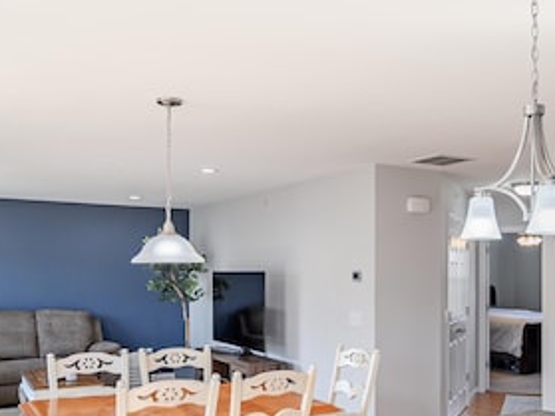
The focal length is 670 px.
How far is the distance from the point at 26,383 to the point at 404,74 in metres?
4.26

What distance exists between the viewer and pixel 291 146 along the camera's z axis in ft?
15.7

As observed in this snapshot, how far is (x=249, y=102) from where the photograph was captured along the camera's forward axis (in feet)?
12.0

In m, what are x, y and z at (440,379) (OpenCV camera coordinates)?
(1.40, 1.47, 5.52)

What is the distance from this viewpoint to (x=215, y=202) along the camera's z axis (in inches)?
337

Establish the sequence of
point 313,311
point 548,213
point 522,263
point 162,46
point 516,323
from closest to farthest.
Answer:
point 548,213 → point 162,46 → point 313,311 → point 516,323 → point 522,263

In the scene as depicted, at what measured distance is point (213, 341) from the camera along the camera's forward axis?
25.7ft

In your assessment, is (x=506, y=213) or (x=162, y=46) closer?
(x=162, y=46)

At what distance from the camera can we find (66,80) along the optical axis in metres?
3.30

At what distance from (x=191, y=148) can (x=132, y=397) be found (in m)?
2.39

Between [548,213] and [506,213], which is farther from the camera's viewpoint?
[506,213]

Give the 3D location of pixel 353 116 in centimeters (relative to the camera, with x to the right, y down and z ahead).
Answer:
(44, -52, 388)

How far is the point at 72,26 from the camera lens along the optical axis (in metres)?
2.61

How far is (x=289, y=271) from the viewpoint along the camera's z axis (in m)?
6.66

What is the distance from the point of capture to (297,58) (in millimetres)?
2909

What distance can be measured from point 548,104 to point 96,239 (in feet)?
21.2

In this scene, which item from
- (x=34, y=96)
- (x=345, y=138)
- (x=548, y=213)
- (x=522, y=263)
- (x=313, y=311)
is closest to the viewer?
(x=548, y=213)

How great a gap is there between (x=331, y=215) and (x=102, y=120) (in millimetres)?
2487

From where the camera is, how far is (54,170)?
6.04 metres

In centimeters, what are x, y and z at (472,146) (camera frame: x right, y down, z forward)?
(138, -43, 466)

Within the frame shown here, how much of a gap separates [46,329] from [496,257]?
764 centimetres

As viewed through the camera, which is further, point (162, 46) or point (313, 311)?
point (313, 311)

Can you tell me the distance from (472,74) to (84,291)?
6.70 metres
